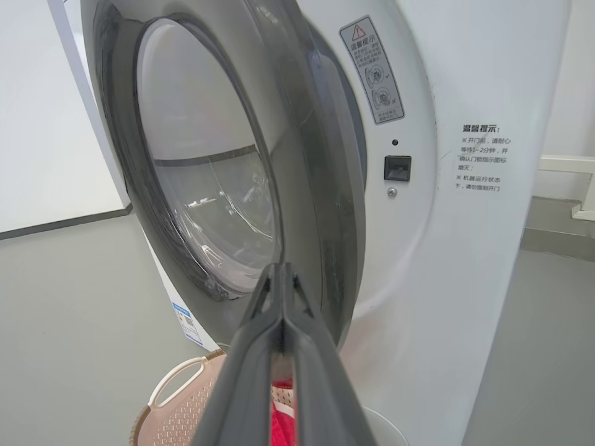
Ranking the door latch socket near <398, 167> and the spot at <382, 328> by distance from the camera, which comes out farther?
spot at <382, 328>
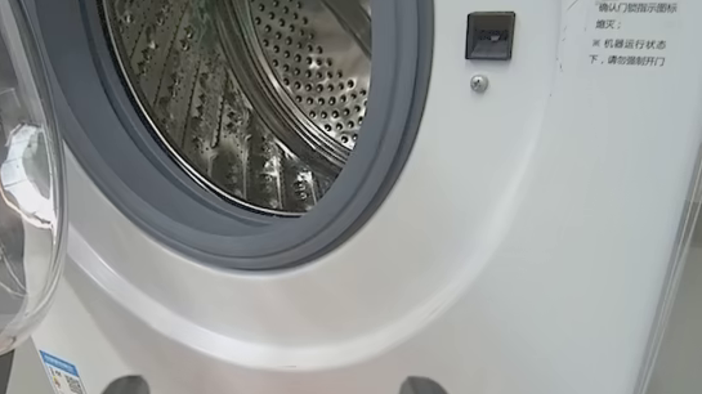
Ranking the spot at <441, 150> and the spot at <620, 135> by distance from the camera, which comes out farther?
spot at <441, 150>
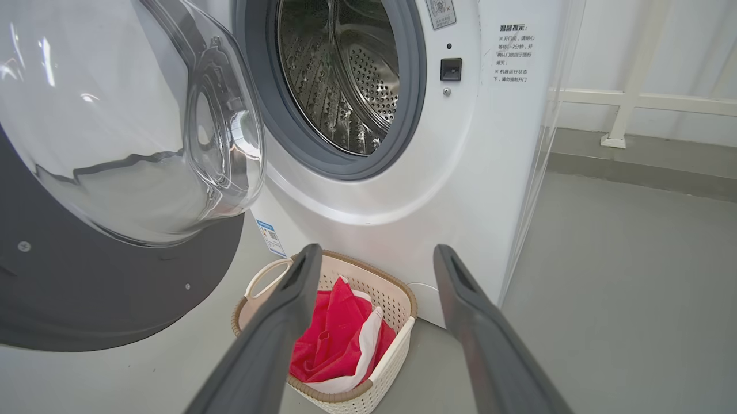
Ranking the printed notice near <512, 52> and the darker raised strip near <644, 167> by distance from the camera, which comes out farther?
darker raised strip
